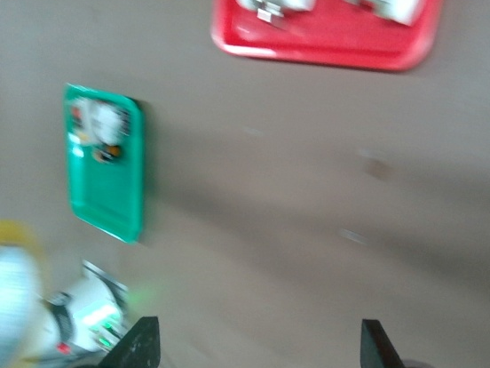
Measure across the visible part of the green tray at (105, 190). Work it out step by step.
Real size ≈ 33.0 cm
Edges: (103, 92), (103, 230)
Apparent size = 230 − 92 = 138 px
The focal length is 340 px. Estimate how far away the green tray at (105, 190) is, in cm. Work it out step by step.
Distance from the camera = focal length × real size ÷ apparent size = 340 × 33.0 ÷ 138 = 81.3 cm
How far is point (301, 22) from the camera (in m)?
0.51
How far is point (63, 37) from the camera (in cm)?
82.0
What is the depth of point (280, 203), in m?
0.60
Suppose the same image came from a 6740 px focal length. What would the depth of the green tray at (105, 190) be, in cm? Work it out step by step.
Distance from the camera = focal length × real size ÷ apparent size = 6740 × 33.0 ÷ 138 = 1611.7 cm
